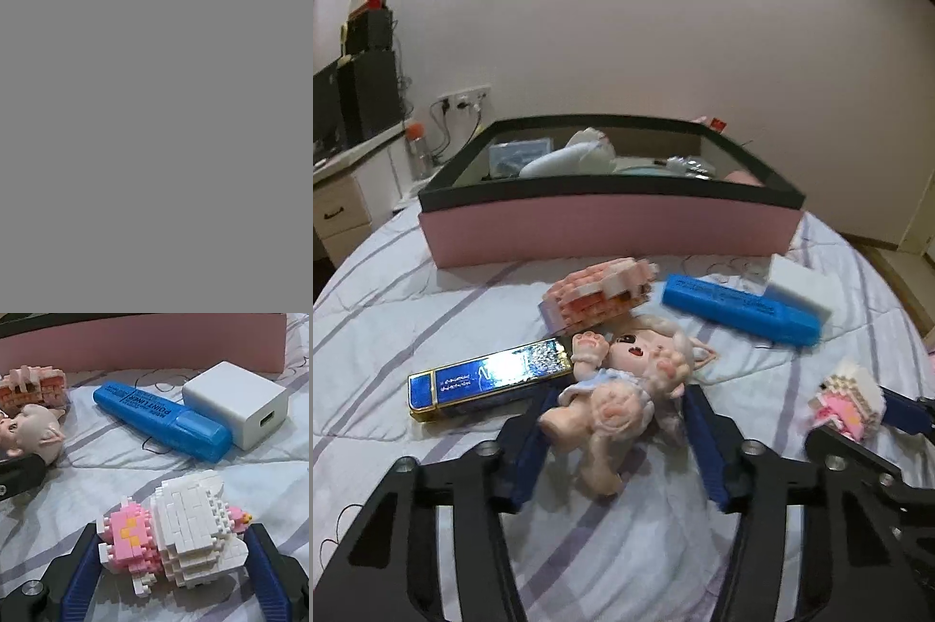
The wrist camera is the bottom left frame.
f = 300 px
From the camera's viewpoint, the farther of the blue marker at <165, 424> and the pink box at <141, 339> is the pink box.
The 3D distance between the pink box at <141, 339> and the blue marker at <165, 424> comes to 0.088m.
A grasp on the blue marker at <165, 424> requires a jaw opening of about 0.024m.
